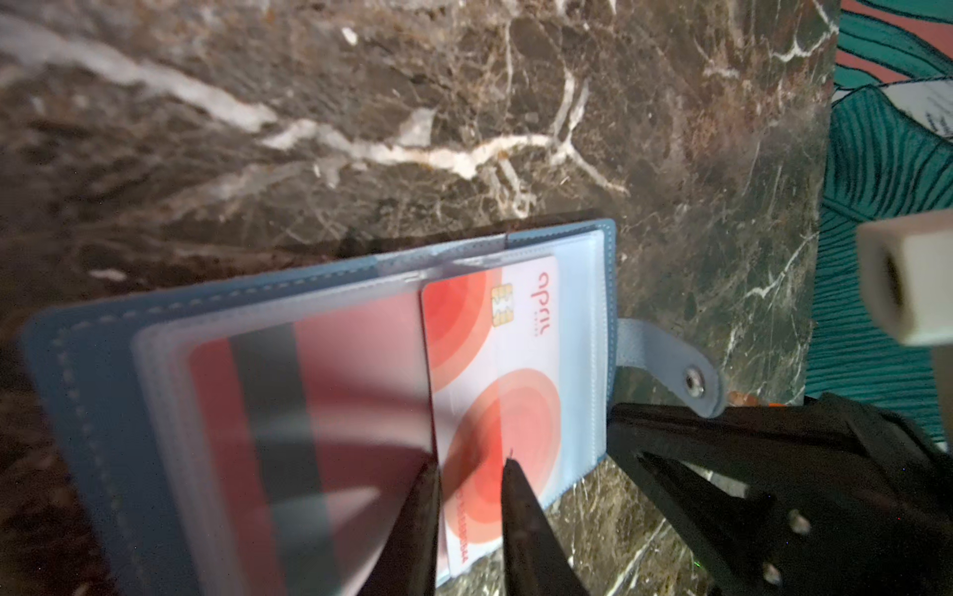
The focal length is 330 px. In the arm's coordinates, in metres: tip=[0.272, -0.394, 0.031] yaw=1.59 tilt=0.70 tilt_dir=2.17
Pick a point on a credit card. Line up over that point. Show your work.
Credit card: pixel (520, 361)
Where the gripper would land: (455, 472)
Error right in the picture ~ 0.025 m
Error up in the picture ~ 0.028 m
Picture right, in the arm's axes = (cos(yaw), sin(yaw)) = (cos(1.59), sin(1.59)) = (-0.019, 1.000)
Picture up, in the arm's axes = (-sin(yaw), cos(yaw)) = (-1.000, -0.019)
Move = error right * picture right + error up * picture up = 0.025 * (-0.019, 1.000) + 0.028 * (-1.000, -0.019) = (-0.028, 0.024) m
New position = tip + move = (0.272, -0.394) + (-0.028, 0.024) = (0.244, -0.370) m
Distance to move = sqrt((-0.028)**2 + 0.024**2) = 0.037 m
Lined up already (within 0.02 m)? 0.037 >= 0.02, so no
